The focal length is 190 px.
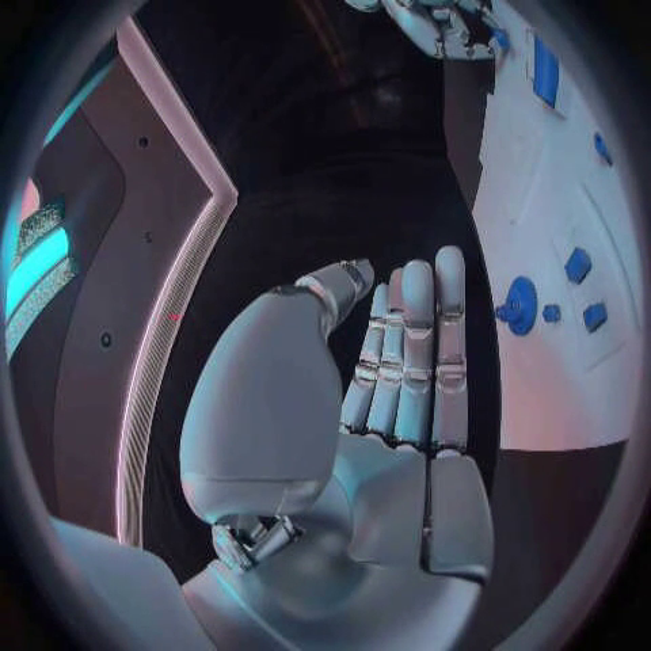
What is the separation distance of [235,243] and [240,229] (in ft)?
0.340

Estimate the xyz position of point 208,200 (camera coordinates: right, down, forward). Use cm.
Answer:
(-110.6, -93.0, 133.7)

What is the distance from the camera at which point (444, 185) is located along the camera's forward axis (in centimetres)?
69.4

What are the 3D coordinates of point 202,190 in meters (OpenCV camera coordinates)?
(-1.155, -0.999, 1.290)

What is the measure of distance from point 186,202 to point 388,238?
65.66 inches

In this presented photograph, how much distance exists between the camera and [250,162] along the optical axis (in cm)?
122.2

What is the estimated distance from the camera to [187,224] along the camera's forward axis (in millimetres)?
1217

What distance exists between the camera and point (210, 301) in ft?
3.591

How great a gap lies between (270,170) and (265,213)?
14.33 inches

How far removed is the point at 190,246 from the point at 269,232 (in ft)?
2.563

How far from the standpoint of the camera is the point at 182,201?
45.70 inches

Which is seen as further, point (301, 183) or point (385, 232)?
point (301, 183)

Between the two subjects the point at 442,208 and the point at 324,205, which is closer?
the point at 442,208

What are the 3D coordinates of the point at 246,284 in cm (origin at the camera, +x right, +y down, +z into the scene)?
(-47.3, -19.2, 99.4)

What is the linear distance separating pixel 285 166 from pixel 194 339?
1.192 meters

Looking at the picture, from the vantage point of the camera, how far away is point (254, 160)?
3.944 ft

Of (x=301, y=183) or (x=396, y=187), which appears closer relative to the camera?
(x=396, y=187)

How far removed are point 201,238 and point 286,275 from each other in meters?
1.032

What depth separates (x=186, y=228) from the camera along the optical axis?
1213 mm

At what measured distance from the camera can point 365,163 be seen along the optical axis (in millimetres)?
921

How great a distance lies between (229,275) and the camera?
1090mm
